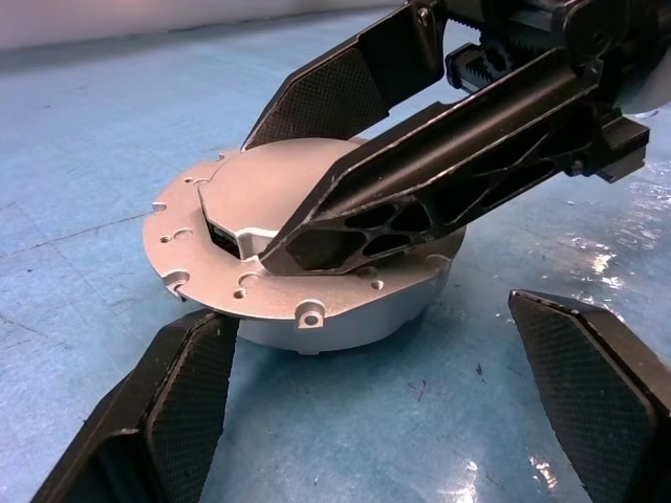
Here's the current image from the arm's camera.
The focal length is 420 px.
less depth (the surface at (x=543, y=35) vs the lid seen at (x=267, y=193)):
surface at (x=543, y=35)
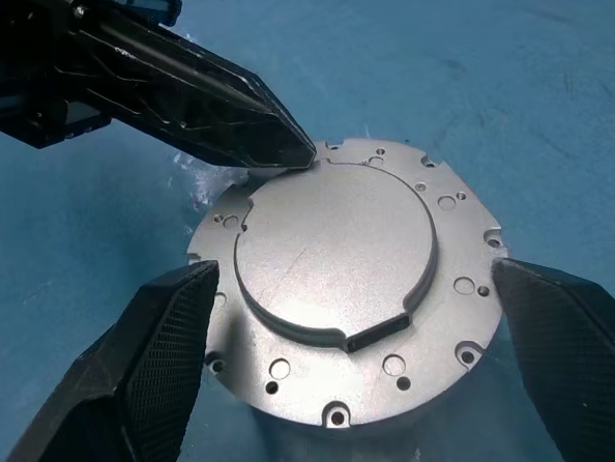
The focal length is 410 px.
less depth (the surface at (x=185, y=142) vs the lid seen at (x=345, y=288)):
lid seen at (x=345, y=288)
